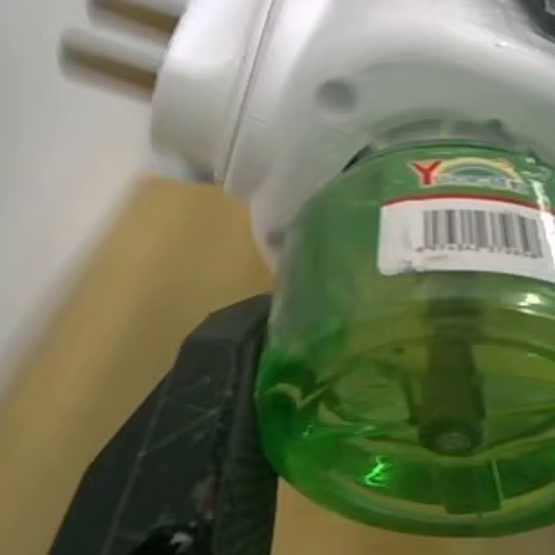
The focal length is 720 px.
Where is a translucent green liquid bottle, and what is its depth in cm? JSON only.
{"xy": [461, 375], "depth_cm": 6.9}
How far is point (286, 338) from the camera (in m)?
0.071
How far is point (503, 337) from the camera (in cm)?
6.6
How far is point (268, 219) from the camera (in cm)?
10.7
